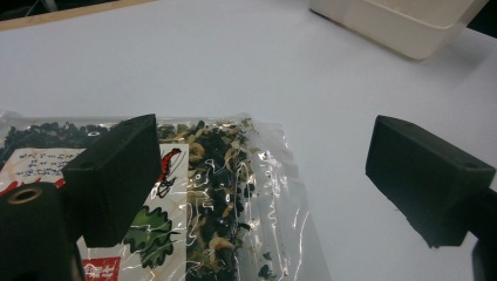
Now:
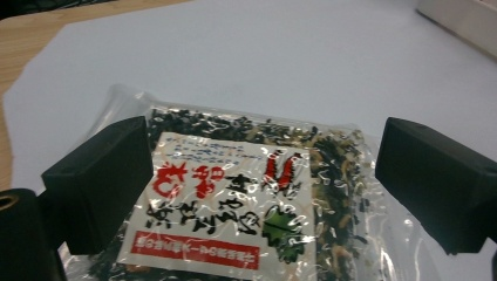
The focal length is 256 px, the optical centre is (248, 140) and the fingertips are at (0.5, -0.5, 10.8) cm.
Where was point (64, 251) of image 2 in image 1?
out of view
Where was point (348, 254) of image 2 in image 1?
[229, 245]
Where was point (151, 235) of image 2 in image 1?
out of view
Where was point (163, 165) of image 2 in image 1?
[9, 186]
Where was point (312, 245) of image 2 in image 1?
[182, 242]
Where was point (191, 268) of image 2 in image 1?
out of view
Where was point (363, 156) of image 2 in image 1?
[251, 141]
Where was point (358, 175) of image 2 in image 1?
[244, 161]
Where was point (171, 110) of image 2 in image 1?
[36, 125]
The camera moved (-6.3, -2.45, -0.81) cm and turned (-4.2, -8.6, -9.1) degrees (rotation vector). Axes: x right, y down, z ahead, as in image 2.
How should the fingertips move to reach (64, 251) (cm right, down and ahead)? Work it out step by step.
Same point in image 1: out of view, so can't triangulate
Depth ~ 14.2 cm
Right of the camera ~ -10.4 cm
Down from the camera ~ 6.2 cm
From the fingertips = (right, down, depth) - fingertips = (-10.4, 6.2, 14.2) - (0.5, -0.5, 10.8) = (-10.9, 6.7, 3.4) cm
Between the fingers? no
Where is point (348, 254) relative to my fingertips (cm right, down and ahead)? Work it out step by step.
Same point in image 1: (229, 245)
Lens distortion: small
With the camera's turn undone = (229, 245) rotated by (4.2, 8.6, 9.1) degrees = (253, 222)
Disparity in x = 253 - 348 = -95 px
Pixels from centre = 253 - 248 = 5 px
Depth = (focal length * move right - pixels from centre * move ahead) / disparity = (256 * (-6.3) - 5 * (-0.81)) / (-95) = (-1612.8 - (-4.05)) / (-95) = -1608.75 / (-95) = 16.9 cm
Right of the camera = (x - centre x) * depth / focal length = (348 - 248) * 16.9 / 256 = 6.6 cm
Down from the camera = (y - centre y) * depth / focal length = (254 - 140) * 16.9 / 256 = 7.5 cm
From the fingertips = (right, down, depth) - fingertips = (6.6, 7.5, 16.9) - (0.5, -0.5, 10.8) = (6.1, 8.0, 6.1) cm
Between the fingers? no
